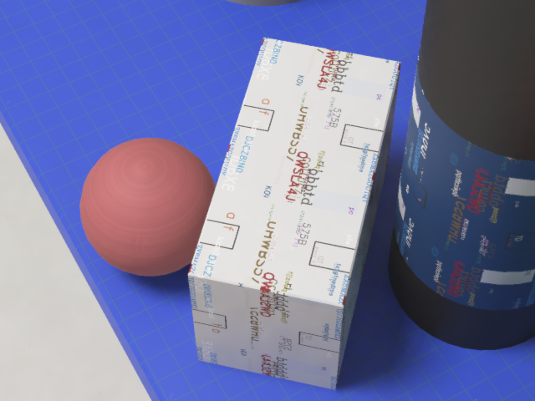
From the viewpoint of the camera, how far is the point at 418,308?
58.2 cm

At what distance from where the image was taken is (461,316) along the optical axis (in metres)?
0.56

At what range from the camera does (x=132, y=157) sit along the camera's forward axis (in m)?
0.57

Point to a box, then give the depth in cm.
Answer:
[294, 213], 53.2 cm

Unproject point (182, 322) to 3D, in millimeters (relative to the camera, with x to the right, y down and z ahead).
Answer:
(-41, 59, 596)

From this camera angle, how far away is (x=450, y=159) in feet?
1.57

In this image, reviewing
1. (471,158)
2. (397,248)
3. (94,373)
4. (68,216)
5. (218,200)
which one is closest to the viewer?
(471,158)

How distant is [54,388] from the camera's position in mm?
1426

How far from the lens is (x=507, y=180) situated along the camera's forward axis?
1.542ft

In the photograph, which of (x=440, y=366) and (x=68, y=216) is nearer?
(x=440, y=366)

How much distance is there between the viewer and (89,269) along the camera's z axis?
0.61 m

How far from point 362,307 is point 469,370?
0.196ft

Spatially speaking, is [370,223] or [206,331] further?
[370,223]

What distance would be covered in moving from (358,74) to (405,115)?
0.10m

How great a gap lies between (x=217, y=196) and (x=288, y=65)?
81mm

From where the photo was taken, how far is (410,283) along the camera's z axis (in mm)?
575

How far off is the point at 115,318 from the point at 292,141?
0.420 feet

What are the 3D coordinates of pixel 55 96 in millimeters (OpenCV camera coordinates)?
(-116, -57, 673)
